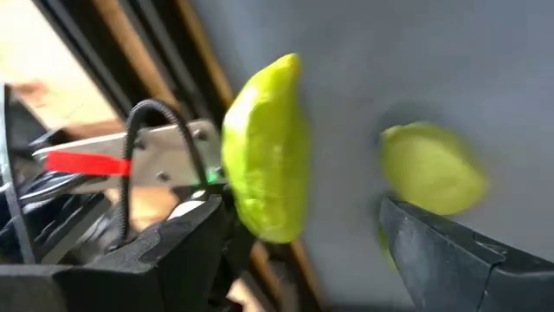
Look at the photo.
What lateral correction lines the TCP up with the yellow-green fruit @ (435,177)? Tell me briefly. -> For the yellow-green fruit @ (435,177): 3.0 inches to the right.
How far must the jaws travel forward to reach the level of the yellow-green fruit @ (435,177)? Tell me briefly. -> 1.7 inches along the approach axis.
